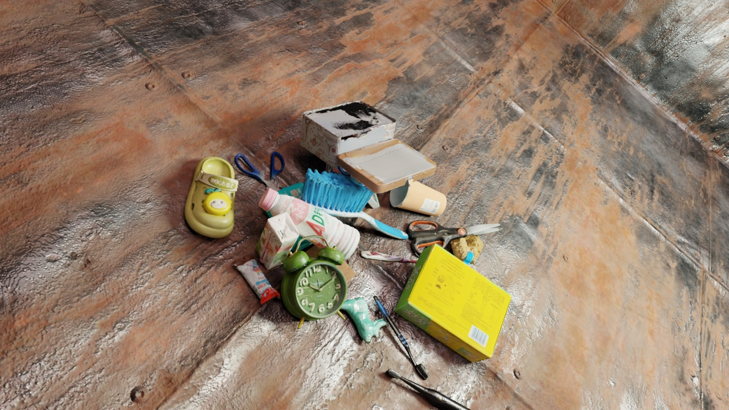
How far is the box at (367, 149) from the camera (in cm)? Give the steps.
Edges: (306, 111), (421, 178)
Physical size parallel to the image plane ≈ 28.1 cm
Size in the image = √((421 - 306)² + (178 - 111)²) = 133 px
Focal length ≈ 520 px
Depth = focal length · physical size / size in the image = 520 · 28.1 / 133 = 109.9 cm
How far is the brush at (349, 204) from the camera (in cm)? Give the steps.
Edges: (302, 196), (408, 235)
Physical size parallel to the image plane ≈ 23.6 cm
Size in the image = √((408 - 302)² + (235 - 196)²) = 113 px
Depth = focal length · physical size / size in the image = 520 · 23.6 / 113 = 108.6 cm
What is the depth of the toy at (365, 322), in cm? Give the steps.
Edges: (345, 300), (378, 335)
Physical size parallel to the image plane ≈ 9.2 cm
Size in the image = √((378 - 345)² + (335 - 300)²) = 48 px
Depth = focal length · physical size / size in the image = 520 · 9.2 / 48 = 99.7 cm
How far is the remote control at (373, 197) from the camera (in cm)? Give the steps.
Edges: (351, 176), (372, 208)
Physical size parallel to the image plane ≈ 8.6 cm
Size in the image = √((372 - 351)² + (208 - 176)²) = 38 px
Depth = focal length · physical size / size in the image = 520 · 8.6 / 38 = 117.7 cm
